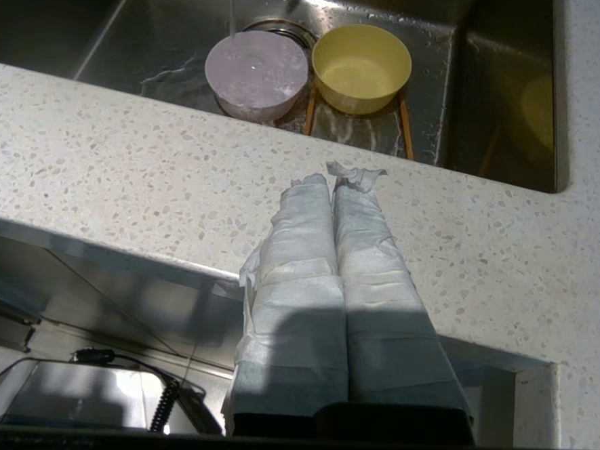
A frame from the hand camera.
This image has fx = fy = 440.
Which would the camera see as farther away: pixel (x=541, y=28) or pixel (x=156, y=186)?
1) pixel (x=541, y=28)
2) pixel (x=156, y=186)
1)
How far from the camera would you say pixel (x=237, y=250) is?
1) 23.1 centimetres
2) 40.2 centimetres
1)
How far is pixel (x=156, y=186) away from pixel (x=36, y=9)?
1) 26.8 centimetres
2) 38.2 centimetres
2)
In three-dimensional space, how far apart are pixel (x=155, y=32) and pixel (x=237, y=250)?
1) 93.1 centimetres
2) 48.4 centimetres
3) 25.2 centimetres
2)
